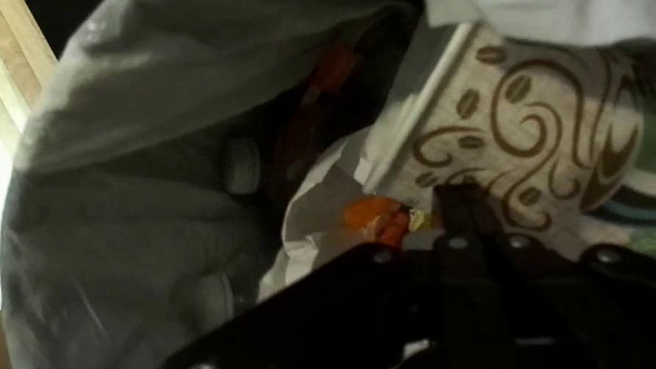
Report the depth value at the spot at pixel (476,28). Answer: 14.1 centimetres
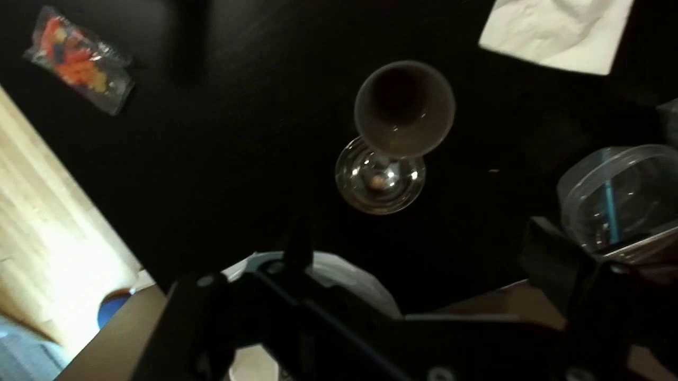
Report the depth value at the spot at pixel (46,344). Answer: 171.0 centimetres
